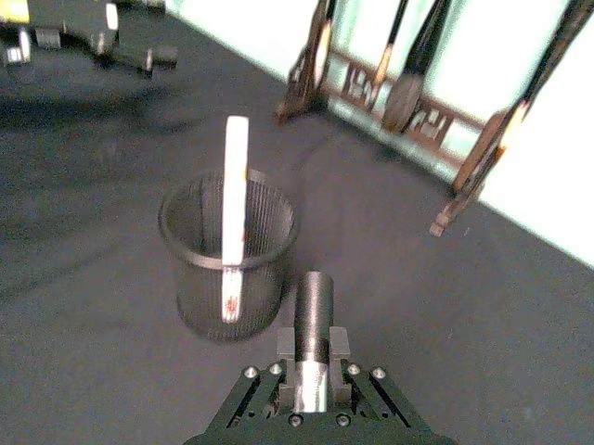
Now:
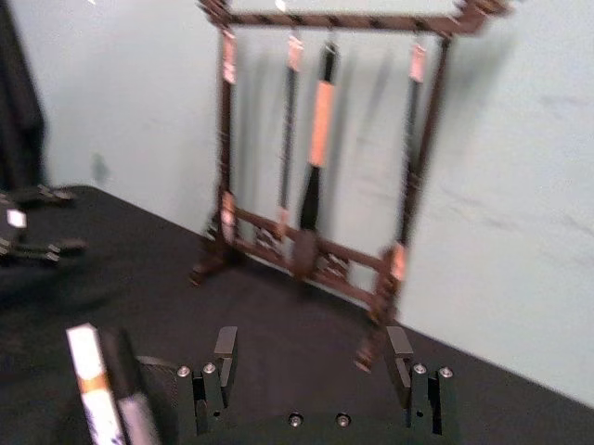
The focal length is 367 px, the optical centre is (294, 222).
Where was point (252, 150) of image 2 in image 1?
out of view
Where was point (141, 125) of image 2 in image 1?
out of view
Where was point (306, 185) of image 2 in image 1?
[427, 20]
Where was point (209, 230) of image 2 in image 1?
[295, 68]
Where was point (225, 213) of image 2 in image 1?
[320, 49]
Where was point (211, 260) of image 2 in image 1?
[293, 102]
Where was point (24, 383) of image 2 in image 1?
[125, 184]
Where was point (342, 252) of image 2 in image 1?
[445, 109]
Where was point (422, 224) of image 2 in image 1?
[550, 90]
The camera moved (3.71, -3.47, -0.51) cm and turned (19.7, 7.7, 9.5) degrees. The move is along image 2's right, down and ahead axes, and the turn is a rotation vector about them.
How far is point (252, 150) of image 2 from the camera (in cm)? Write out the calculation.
Match in image 1: out of view, so can't triangulate
Depth ≈ 52.6 cm
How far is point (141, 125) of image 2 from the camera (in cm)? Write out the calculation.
Match in image 1: out of view, so can't triangulate
Depth ≈ 66.5 cm
